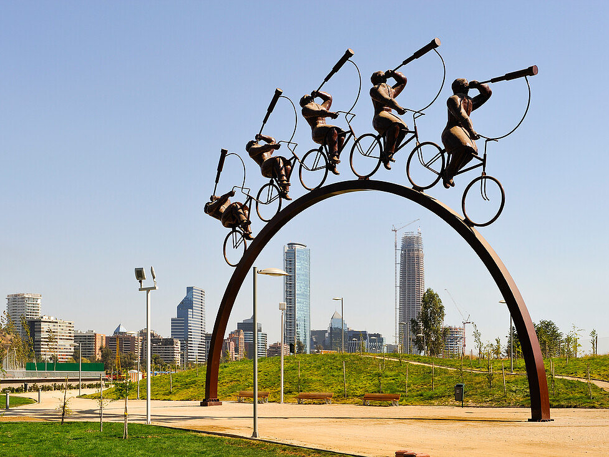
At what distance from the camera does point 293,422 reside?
2058 centimetres

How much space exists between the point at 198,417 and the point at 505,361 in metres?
27.4

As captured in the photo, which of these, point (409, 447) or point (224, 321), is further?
point (224, 321)

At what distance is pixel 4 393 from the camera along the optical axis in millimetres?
39396

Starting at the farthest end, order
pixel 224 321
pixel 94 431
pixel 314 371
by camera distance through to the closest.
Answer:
pixel 314 371 > pixel 224 321 > pixel 94 431

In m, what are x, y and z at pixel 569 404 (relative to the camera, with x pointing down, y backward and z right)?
(6.61, -24.12, 9.96)

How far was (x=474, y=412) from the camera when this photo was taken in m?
22.7

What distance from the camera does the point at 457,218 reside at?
1722cm

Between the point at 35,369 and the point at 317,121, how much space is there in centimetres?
4820

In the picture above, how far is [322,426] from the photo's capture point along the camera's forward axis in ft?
62.9

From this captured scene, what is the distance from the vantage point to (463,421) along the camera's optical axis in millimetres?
19726

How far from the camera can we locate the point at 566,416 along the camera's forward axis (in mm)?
20294

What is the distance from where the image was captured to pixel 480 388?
28242mm

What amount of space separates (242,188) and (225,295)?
14.2 feet

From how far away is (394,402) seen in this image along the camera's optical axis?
2707cm

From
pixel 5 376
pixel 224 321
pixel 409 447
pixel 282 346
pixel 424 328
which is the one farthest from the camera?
pixel 424 328

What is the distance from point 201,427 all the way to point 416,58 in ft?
40.5

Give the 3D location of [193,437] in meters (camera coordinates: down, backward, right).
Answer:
(5.47, -16.69, -2.90)

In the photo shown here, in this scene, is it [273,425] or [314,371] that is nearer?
[273,425]

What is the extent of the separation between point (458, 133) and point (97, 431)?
42.7 ft

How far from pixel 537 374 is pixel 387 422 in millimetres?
5575

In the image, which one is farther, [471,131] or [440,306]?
[440,306]

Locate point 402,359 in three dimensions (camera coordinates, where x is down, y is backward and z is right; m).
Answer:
(8.16, -39.72, 6.06)
